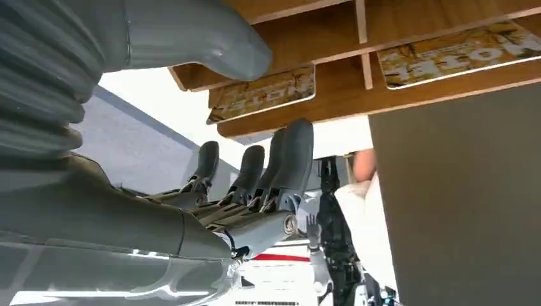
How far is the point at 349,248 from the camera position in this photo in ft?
6.092

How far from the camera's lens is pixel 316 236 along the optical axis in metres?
1.870
